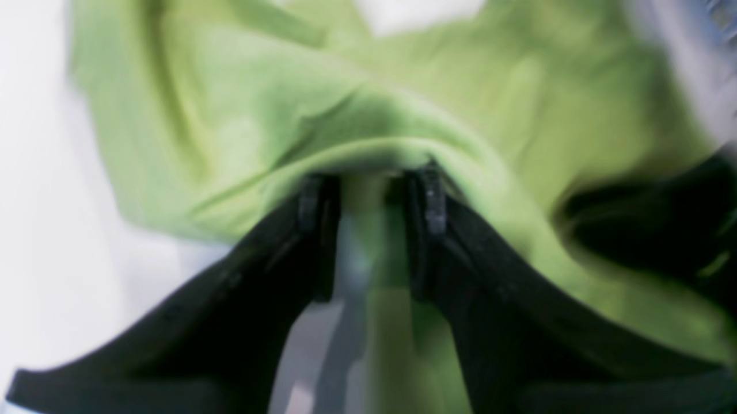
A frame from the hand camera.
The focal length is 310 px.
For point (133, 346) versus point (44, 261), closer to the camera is point (133, 346).
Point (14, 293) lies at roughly 11.6 cm from the camera.
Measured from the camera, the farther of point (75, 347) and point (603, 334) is point (75, 347).
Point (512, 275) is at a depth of 6.6 cm.
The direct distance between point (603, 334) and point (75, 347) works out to 17.1 cm.
